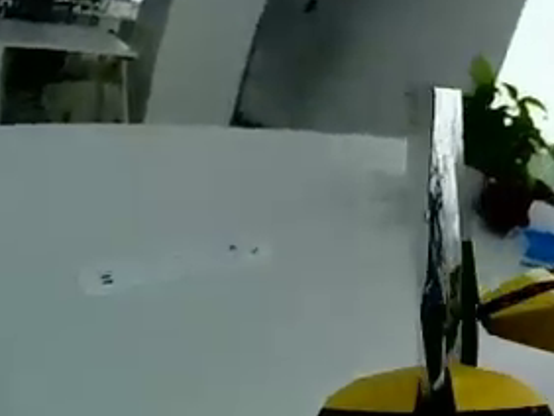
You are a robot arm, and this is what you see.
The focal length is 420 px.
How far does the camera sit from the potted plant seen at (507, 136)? 84.7 centimeters.
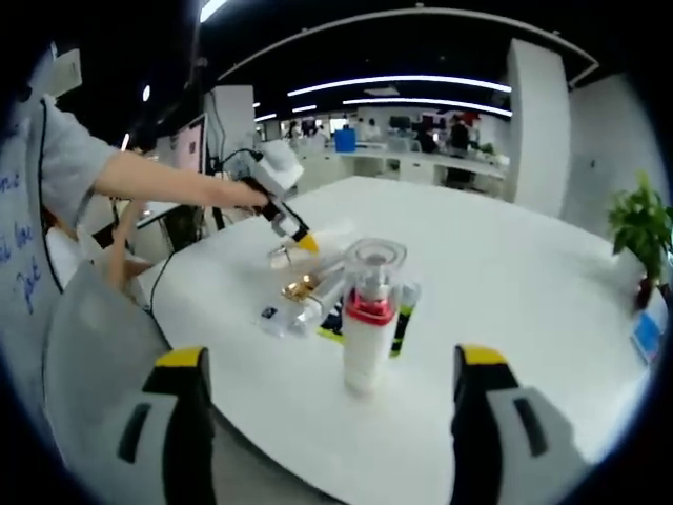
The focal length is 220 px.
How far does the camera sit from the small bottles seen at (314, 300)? 30.5 centimeters.
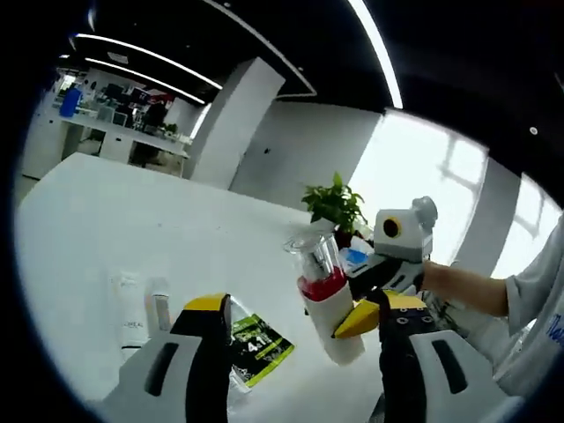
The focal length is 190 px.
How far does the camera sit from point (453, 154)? 176.3 centimeters.
